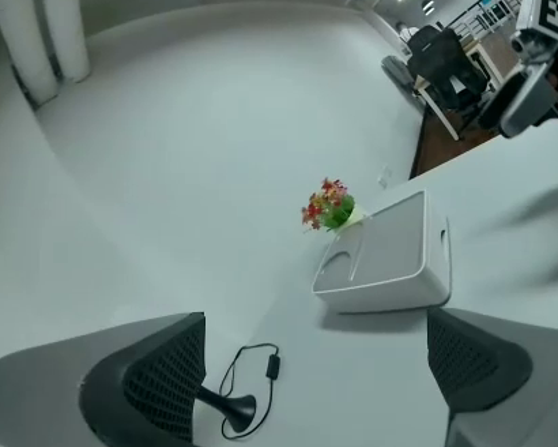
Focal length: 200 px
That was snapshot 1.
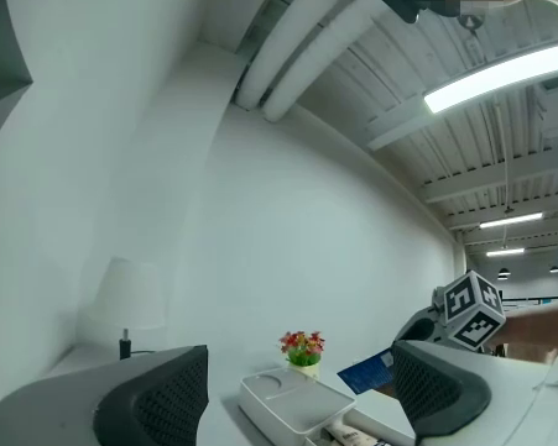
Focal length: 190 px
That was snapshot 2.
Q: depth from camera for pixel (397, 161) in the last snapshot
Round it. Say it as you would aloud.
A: two hundred thirty-five centimetres
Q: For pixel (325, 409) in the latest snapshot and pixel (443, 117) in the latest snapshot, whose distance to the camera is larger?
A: pixel (443, 117) in the latest snapshot
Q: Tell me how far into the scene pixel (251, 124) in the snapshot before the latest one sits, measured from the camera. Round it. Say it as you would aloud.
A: one hundred twenty-three centimetres
